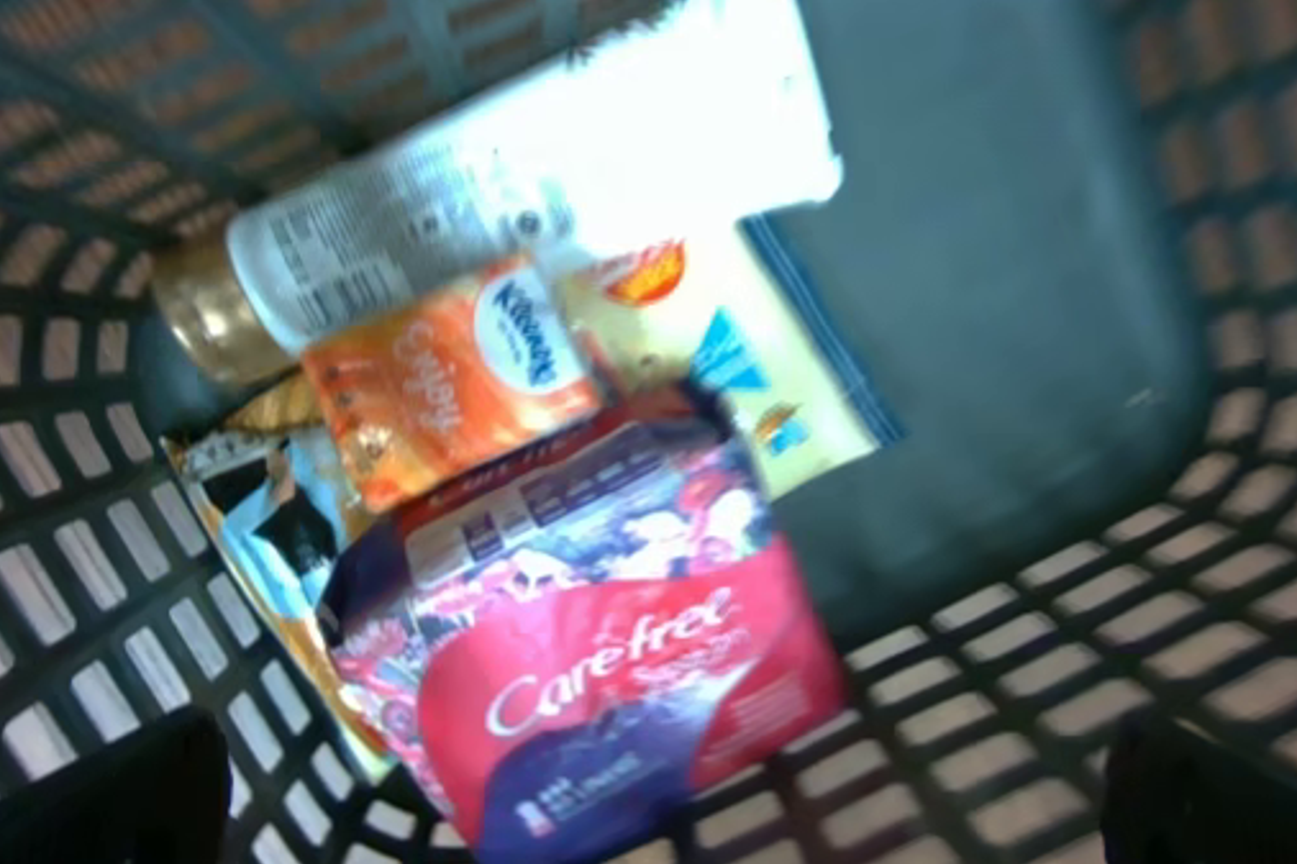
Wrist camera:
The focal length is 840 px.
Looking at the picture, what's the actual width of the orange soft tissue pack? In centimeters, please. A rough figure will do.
5

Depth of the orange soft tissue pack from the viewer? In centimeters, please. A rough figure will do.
24

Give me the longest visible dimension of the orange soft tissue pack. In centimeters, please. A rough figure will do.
7

